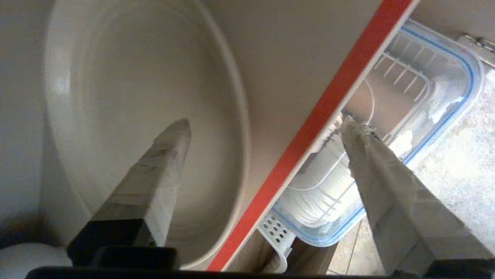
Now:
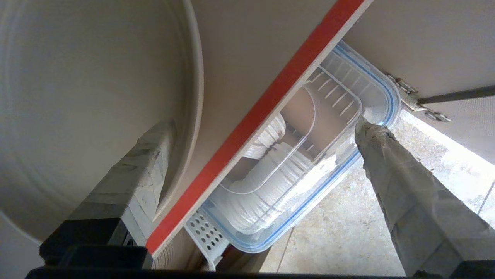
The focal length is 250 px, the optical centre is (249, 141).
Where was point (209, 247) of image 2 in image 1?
[277, 240]
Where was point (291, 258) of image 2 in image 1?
[365, 244]
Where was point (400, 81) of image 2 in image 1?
[483, 40]
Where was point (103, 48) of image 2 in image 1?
[155, 80]
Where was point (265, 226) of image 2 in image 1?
[332, 220]
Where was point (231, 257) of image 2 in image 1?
[301, 248]
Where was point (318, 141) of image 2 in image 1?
[380, 127]
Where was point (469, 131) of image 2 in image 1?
out of view
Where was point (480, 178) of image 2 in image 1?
out of view
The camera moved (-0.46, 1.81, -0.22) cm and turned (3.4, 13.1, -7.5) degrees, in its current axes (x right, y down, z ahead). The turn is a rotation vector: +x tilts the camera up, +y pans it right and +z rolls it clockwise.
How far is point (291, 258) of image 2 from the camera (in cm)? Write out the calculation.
Match in image 1: (365, 244)
Lens distortion: small
Without the rotation = (365, 244) rotated by (-3.4, -13.1, 7.5) degrees = (289, 264)
Parallax in y = 264 - 258 = 6 px, too small to triangulate
Depth ~ 66.6 cm
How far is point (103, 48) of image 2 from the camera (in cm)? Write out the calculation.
Match in image 1: (155, 80)
Lens distortion: small
Without the rotation = (155, 80) rotated by (-3.4, -13.1, 7.5) degrees = (94, 72)
Parallax in y = 72 - 48 = 24 px
Pixels from centre = 72 - 141 = -69 px
Depth = (focal length * move down - pixels from centre * move ahead) / parallax = (250 * 1.81 - (-69) * (-0.22)) / 24 = (452.5 - 15.18) / 24 = 437.32 / 24 = 18.2 cm
